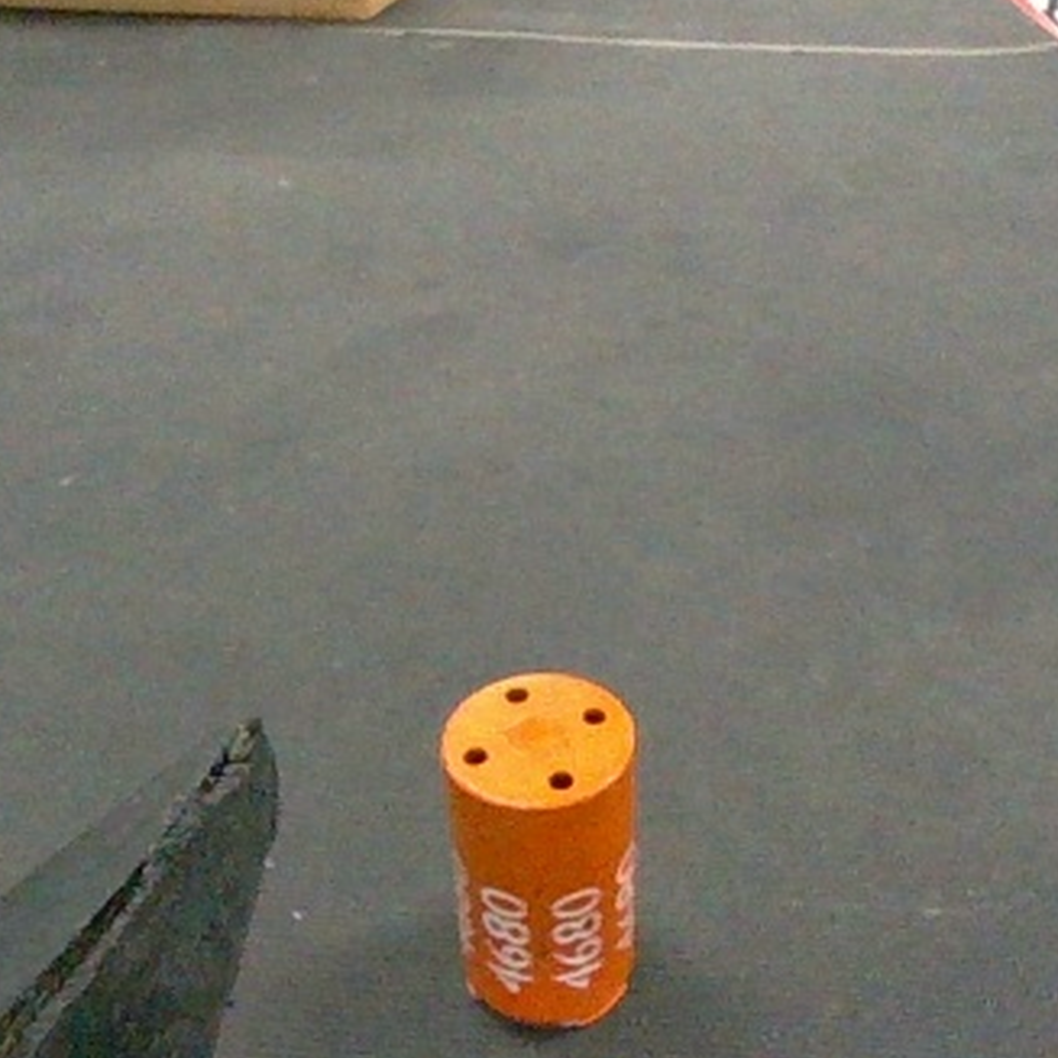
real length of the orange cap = 8.8 centimetres
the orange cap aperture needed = 4.2 centimetres
